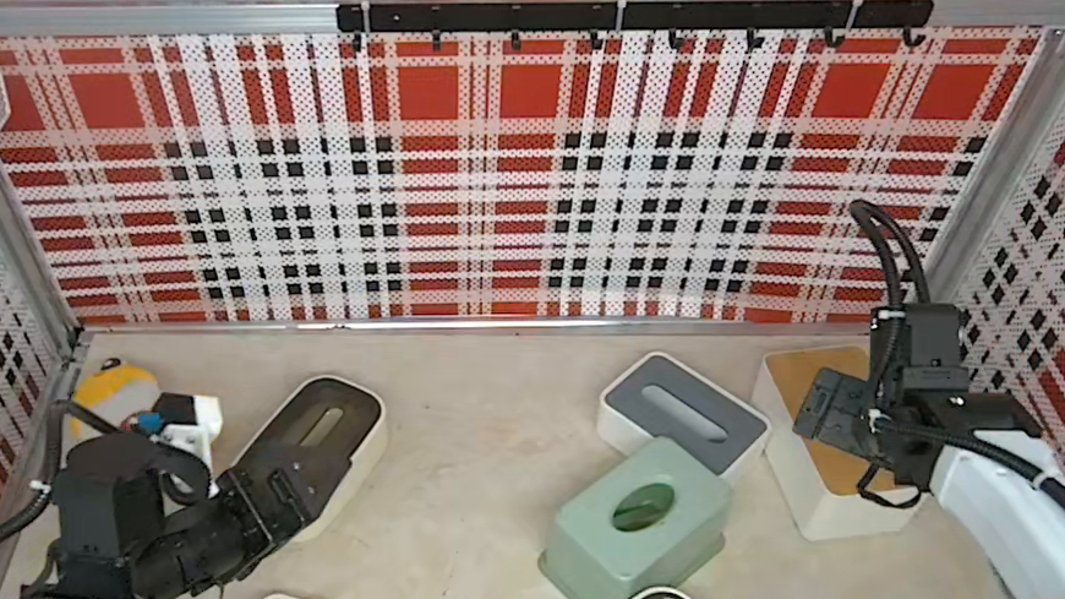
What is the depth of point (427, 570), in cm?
100.5
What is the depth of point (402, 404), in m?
1.090
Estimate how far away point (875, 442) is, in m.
0.699
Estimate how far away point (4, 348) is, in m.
1.137
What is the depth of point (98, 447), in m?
0.587
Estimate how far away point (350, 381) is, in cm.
108.8
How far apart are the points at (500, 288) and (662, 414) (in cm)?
31.3
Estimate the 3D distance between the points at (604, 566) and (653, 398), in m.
0.282
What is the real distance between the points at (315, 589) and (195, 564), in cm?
36.8
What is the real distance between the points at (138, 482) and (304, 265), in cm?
69.6
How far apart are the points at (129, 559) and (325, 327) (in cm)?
74.8
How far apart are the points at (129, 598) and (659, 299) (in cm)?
90.6
